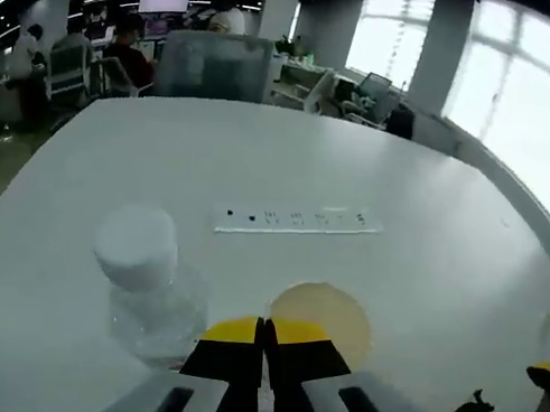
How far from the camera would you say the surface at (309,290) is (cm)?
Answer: 12.1
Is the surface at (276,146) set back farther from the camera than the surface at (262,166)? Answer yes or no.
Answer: yes
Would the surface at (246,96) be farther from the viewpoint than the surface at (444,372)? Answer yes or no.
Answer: yes
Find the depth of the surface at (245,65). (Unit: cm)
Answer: 82.2
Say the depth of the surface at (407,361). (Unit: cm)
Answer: 20.0
